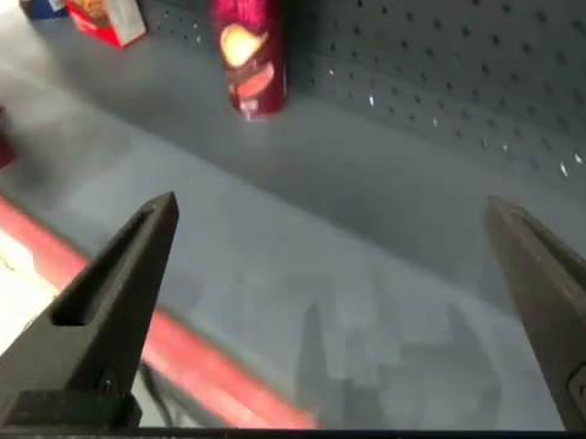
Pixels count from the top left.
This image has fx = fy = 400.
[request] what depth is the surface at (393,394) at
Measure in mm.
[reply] About 267 mm from the camera.
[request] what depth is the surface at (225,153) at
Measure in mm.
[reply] About 402 mm from the camera.
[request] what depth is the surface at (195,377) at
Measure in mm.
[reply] About 296 mm from the camera.
